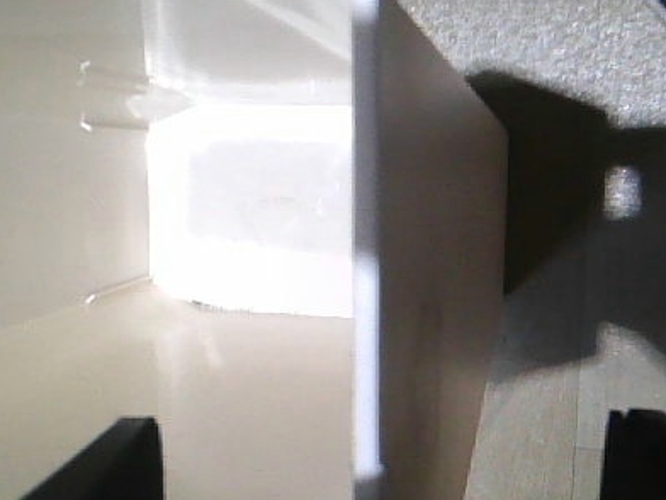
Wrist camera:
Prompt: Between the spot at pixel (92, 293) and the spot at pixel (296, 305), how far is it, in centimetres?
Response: 14.5 cm

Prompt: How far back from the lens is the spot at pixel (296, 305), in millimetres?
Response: 619 mm

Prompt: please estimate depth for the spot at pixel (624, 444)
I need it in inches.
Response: 4.8 in

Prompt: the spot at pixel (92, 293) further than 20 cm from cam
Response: Yes

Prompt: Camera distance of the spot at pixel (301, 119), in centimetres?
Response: 58.7 cm

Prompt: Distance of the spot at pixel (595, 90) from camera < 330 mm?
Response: No

